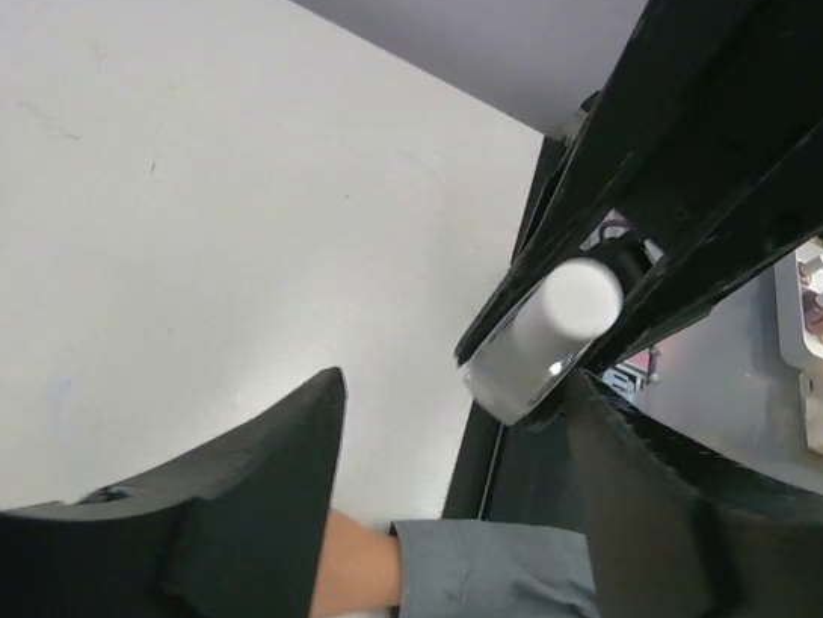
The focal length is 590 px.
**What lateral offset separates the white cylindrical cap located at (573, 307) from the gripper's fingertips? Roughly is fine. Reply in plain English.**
Just about 25 mm right.

